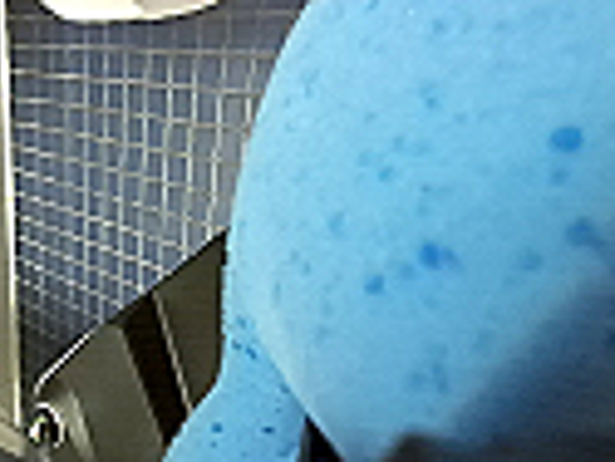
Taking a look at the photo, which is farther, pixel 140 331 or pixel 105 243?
pixel 105 243

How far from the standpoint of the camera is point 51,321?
3.095 ft

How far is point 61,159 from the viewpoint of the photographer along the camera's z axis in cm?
83.8

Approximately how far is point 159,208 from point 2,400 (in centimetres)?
75.6

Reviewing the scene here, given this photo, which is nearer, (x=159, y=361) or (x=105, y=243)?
(x=159, y=361)

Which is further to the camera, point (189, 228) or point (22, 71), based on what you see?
point (22, 71)

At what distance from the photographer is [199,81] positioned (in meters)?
0.66

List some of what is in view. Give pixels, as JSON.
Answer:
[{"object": "sponge", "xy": [469, 223]}]

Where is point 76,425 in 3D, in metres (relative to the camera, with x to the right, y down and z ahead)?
(-0.257, 0.216, 0.457)

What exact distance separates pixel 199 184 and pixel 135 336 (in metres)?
0.32

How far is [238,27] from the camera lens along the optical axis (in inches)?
24.07

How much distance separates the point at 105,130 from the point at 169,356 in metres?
0.51

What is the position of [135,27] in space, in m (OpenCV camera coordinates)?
(-0.288, -0.342, 0.701)

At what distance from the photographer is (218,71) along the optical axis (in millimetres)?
636

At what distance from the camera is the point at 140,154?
2.406 ft

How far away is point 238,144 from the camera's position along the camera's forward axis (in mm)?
635

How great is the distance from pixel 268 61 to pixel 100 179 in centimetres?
41.4

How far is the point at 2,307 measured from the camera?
98.3cm
